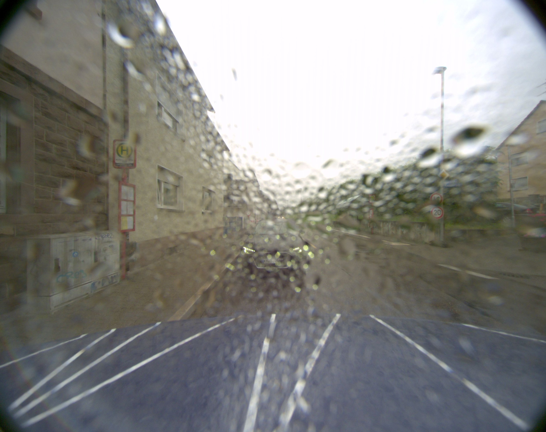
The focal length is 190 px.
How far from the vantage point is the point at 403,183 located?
14.0 meters

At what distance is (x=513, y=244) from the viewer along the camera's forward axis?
26.0 ft

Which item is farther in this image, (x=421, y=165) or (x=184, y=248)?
(x=421, y=165)

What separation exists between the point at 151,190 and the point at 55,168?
251cm

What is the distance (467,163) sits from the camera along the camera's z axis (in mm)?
9410

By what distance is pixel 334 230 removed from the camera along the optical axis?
67.0ft

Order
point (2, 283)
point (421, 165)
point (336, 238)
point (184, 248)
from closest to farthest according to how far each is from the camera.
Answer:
point (2, 283)
point (184, 248)
point (421, 165)
point (336, 238)

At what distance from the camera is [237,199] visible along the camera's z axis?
95.4ft

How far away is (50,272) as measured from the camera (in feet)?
9.09

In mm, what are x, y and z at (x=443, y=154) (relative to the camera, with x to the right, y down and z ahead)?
(9957, -3699, 11246)

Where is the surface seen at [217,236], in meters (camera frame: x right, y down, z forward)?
(-3.71, 1.19, 12.58)

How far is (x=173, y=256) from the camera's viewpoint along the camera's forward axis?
710 cm

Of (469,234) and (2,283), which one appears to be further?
(469,234)

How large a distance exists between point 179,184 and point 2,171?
5.06 meters

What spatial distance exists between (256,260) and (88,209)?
3.54 metres

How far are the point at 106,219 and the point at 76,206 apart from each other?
667 mm

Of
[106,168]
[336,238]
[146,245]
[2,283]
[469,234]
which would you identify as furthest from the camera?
[336,238]

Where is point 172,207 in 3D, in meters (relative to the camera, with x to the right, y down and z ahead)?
(-4.15, -0.43, 7.85)

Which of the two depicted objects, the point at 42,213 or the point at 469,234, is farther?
the point at 469,234

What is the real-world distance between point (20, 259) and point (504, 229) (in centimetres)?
1580

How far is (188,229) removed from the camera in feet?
26.9

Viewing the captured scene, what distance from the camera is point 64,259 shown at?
2957mm

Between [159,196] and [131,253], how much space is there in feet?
9.13
